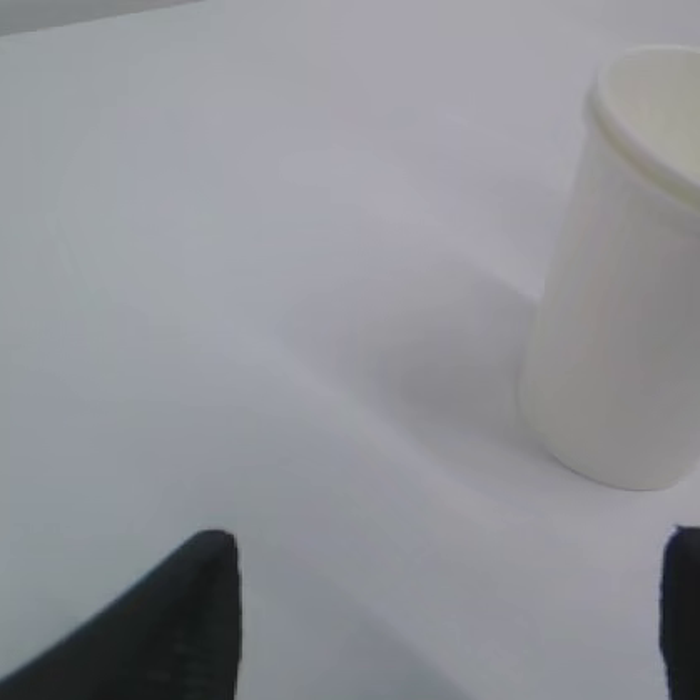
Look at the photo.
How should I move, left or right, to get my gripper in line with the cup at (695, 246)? Right for the cup at (695, 246).
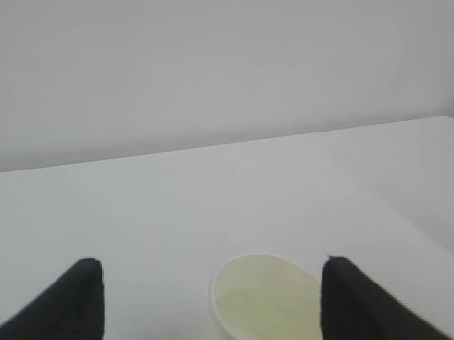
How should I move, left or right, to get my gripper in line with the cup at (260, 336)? Right for the cup at (260, 336).
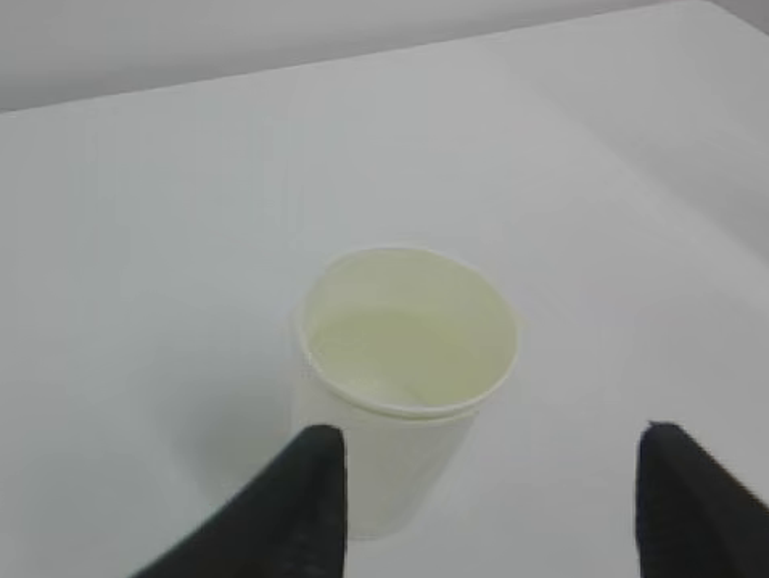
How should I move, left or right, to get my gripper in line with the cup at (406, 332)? Left for the cup at (406, 332).
